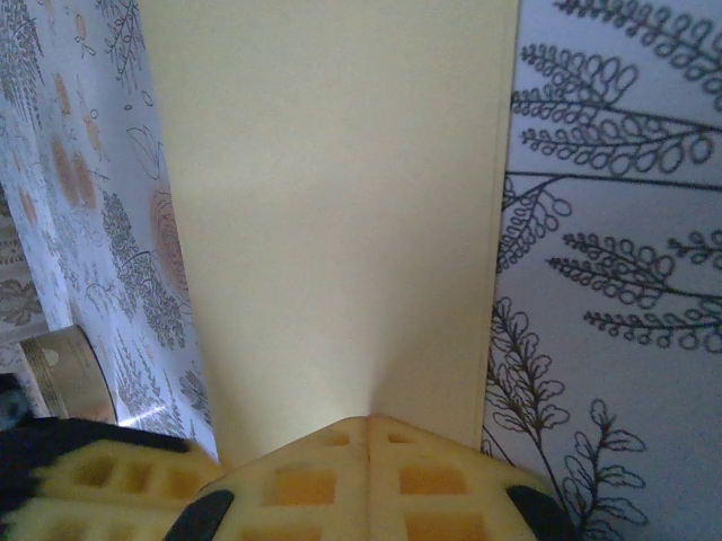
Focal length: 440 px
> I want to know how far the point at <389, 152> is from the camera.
0.068 m.
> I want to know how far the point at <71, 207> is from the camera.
0.256 m.
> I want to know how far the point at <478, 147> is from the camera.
0.057 m.
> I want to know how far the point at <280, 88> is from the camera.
0.084 m.
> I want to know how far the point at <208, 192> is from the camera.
0.119 m.
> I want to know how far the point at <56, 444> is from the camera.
0.125 m.
